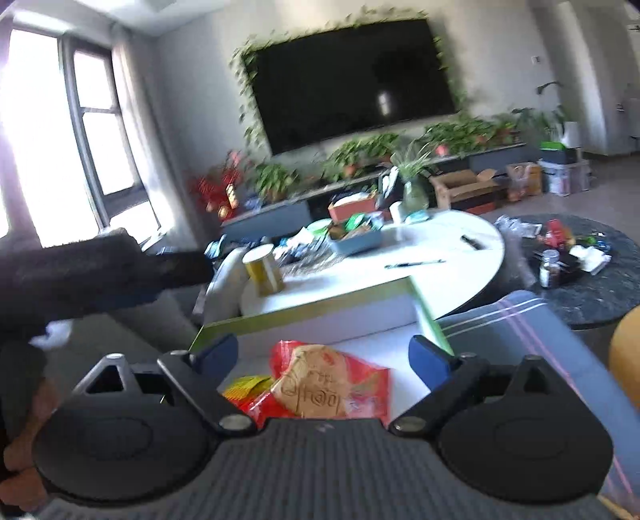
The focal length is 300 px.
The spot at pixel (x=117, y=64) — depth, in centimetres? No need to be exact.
145 centimetres
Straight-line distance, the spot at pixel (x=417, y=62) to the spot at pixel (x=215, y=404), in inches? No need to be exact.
104 inches
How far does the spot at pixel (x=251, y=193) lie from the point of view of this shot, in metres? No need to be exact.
2.26 metres
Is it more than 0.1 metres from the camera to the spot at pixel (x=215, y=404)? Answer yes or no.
no
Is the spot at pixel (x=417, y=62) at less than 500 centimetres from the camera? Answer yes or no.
yes
